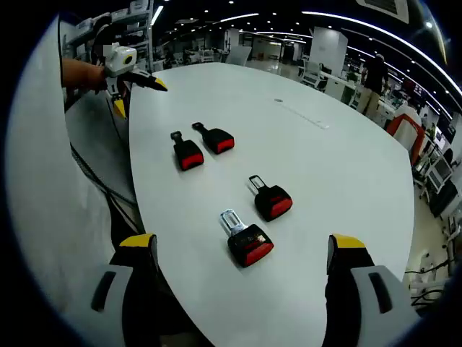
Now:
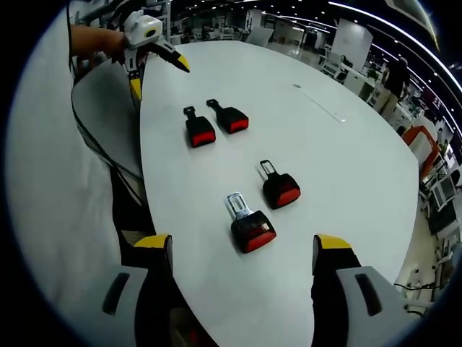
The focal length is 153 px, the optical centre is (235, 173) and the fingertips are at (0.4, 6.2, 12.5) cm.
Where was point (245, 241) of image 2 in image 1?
[243, 254]
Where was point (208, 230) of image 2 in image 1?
[204, 248]
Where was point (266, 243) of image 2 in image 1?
[264, 255]
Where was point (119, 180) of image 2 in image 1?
[114, 206]
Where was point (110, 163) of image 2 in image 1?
[105, 190]
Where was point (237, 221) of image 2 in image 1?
[233, 237]
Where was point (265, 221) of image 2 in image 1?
[260, 233]
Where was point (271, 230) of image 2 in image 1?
[268, 241]
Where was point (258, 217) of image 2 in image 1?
[253, 231]
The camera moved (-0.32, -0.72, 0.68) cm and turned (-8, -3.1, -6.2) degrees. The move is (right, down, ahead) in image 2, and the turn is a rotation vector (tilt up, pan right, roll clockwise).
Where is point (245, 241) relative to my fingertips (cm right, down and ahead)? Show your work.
Same point in image 1: (243, 254)
Lens distortion: too large to triangulate
Depth by eye ≈ 18.4 cm
Right of the camera ≈ 1.3 cm
Down from the camera ≈ 8.8 cm
From the fingertips = (right, down, depth) - fingertips = (1.3, 8.8, 18.4) - (0.4, 6.2, 12.5) = (0.9, 2.6, 5.9) cm
Between the fingers? no
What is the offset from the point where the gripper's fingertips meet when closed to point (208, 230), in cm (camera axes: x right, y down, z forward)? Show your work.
Same point in image 1: (204, 248)
Lens distortion: too large to triangulate
Depth by eye ≈ 20.7 cm
Right of the camera ≈ -3.9 cm
Down from the camera ≈ 8.3 cm
From the fingertips = (right, down, depth) - fingertips = (-3.9, 8.3, 20.7) - (0.4, 6.2, 12.5) = (-4.3, 2.1, 8.2) cm
Between the fingers? no
